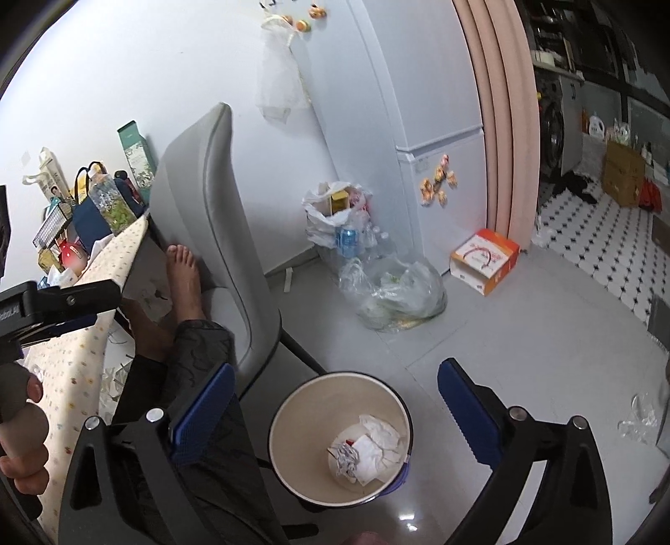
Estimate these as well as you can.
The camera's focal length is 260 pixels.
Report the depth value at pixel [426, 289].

78.7 cm

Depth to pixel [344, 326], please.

103.9 cm

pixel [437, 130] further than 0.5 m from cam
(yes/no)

yes

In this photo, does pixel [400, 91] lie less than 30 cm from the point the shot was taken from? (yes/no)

no

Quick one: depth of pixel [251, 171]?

100.3 cm

